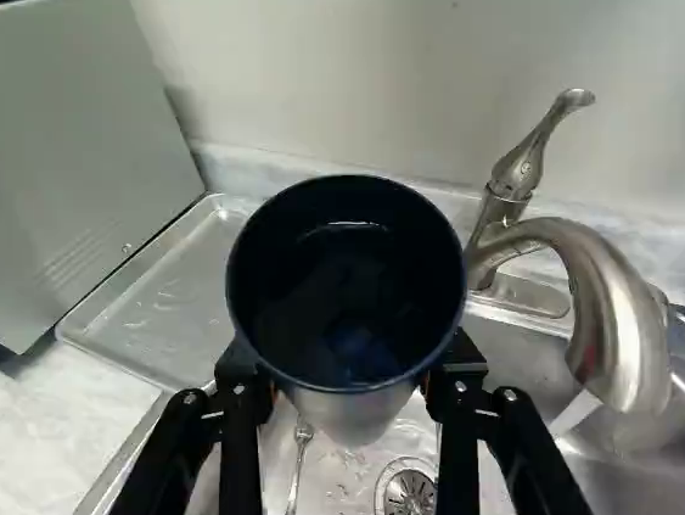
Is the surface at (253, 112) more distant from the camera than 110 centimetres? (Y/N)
N.

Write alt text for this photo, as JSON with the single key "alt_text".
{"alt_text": "A gripper holds a dark cup over a metal sink, next to a curved faucet and a flat metal tray."}

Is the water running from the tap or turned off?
The tap is running, with a stream of water coming out of its spout.

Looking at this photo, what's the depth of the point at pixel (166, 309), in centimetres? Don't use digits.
Forty centimetres.

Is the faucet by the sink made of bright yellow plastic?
No, it's silver-coloured metal.

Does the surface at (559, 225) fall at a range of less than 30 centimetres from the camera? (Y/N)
Y.

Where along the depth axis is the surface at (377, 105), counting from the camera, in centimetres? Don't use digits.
Forty-one centimetres.

